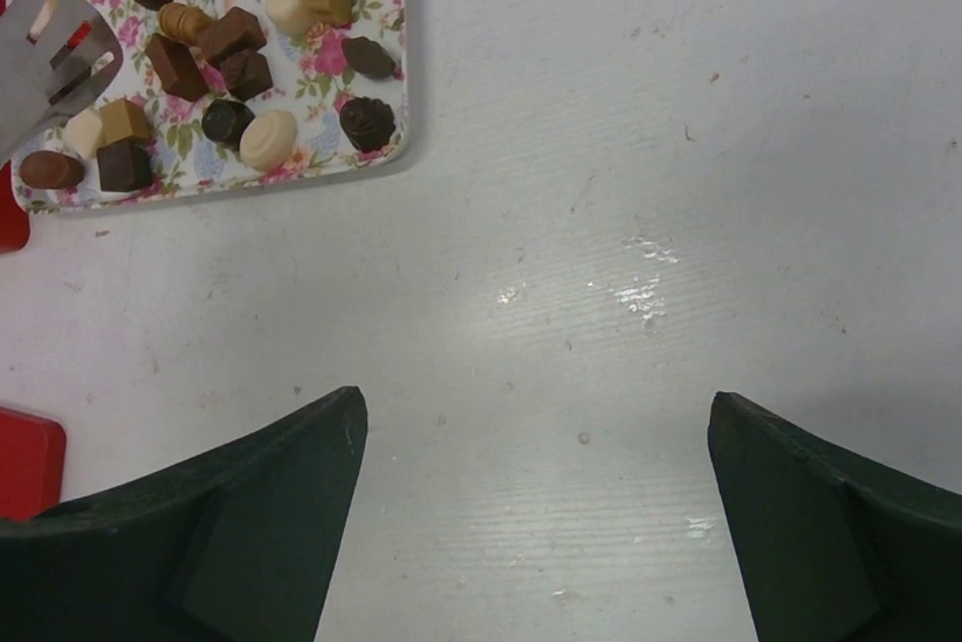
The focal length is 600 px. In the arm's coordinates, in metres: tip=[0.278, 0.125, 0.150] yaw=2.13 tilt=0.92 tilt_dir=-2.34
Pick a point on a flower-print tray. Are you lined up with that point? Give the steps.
Flower-print tray: at (199, 168)
Where the gripper would land if it went straight down: (629, 368)
Offset right in the picture ≈ -0.266 m
Offset up in the picture ≈ 0.117 m
Picture right, in the arm's axes = (cos(yaw), sin(yaw)) = (cos(2.13), sin(2.13)) = (-0.531, 0.848)
Picture up, in the arm's axes = (-sin(yaw), cos(yaw)) = (-0.848, -0.531)
Move = offset right × picture right + offset up × picture up = -0.266 × (-0.531, 0.848) + 0.117 × (-0.848, -0.531) = (0.042, -0.288) m
New position = tip + move = (0.278, 0.125) + (0.042, -0.288) = (0.320, -0.163) m
Length of the move = √(0.042² + (-0.288)²) = 0.291 m
Lined up (within 0.02 m)? 0.291 ≥ 0.02, so no
